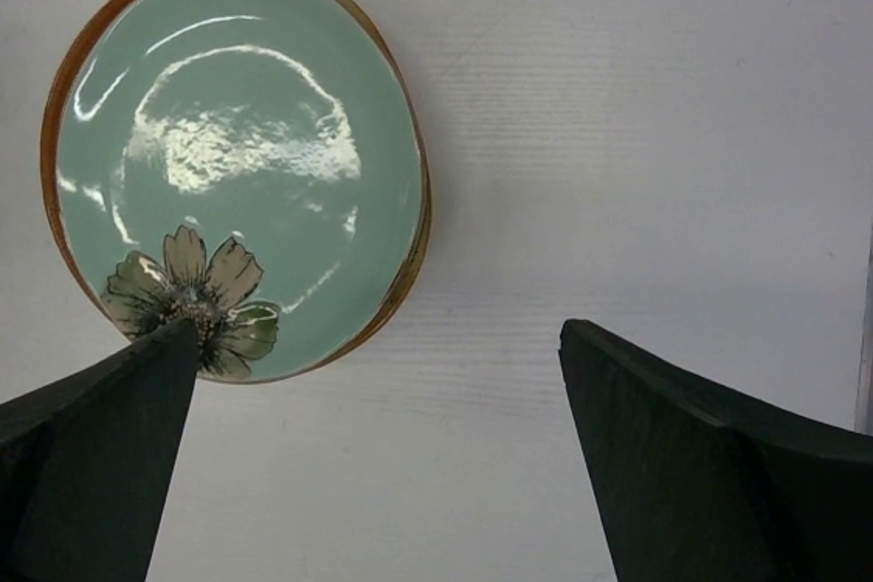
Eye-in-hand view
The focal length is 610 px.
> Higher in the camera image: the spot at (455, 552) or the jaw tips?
the jaw tips
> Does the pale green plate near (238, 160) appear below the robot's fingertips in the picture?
no
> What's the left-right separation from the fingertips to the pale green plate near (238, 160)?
2.5 inches left
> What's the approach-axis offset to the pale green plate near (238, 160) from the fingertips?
5.2 inches
